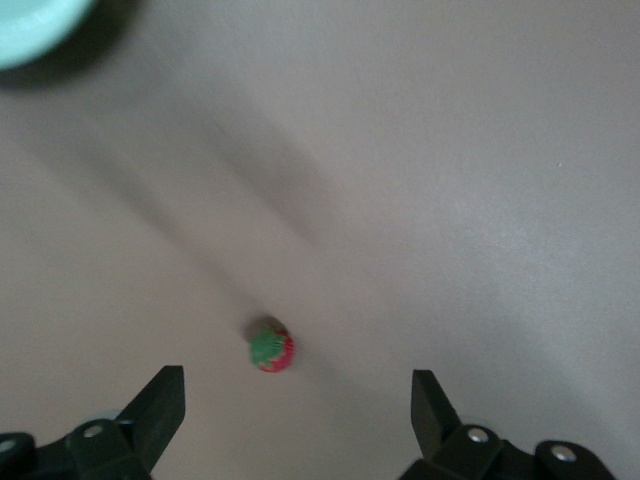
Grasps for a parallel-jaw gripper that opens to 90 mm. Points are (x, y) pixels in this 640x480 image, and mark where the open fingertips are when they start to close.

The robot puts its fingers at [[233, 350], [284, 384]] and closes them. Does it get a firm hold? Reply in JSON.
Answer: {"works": false, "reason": "slips"}

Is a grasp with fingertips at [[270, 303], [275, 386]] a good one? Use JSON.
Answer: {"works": true}

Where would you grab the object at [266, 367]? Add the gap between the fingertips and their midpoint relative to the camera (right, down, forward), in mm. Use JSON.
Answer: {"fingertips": [[236, 345], [307, 348]], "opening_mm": 53, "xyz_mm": [-38, 76, 289]}

